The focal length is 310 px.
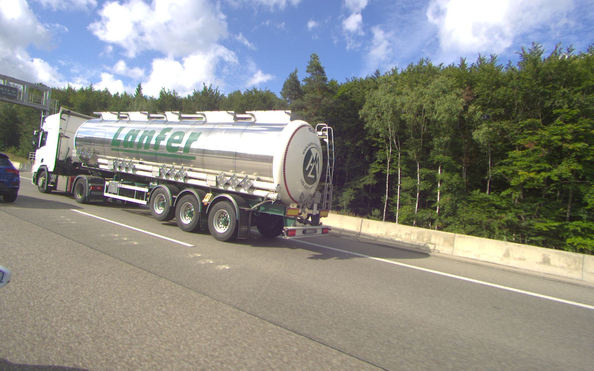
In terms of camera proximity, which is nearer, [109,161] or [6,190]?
[6,190]

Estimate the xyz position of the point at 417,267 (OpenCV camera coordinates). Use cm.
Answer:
(322, 191, 824)

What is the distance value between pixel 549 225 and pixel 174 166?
94.8ft

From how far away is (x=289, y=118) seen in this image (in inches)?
324

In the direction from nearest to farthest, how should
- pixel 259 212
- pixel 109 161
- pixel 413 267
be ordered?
1. pixel 259 212
2. pixel 413 267
3. pixel 109 161

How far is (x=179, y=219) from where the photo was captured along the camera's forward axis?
9.09 metres

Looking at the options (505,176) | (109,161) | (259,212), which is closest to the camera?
(259,212)

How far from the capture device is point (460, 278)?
760 cm

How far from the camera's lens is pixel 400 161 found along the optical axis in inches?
1363

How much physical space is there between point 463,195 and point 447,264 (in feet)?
73.8

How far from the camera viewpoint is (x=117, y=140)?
36.8ft

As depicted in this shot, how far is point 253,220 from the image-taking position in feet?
25.1

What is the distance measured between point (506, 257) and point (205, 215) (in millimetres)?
9824

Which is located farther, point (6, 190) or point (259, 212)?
point (6, 190)

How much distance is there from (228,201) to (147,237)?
2.14m

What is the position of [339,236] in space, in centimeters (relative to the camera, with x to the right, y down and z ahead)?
(110, 110, 811)

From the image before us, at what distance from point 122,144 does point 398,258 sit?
10.3 meters

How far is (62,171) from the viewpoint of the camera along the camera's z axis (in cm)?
1314

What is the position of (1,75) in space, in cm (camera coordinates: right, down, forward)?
(-3390, -1300, 3487)

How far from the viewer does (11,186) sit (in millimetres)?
8521

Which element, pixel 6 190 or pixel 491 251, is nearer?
pixel 6 190

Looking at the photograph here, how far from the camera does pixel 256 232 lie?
7514 mm

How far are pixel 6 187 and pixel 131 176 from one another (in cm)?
342
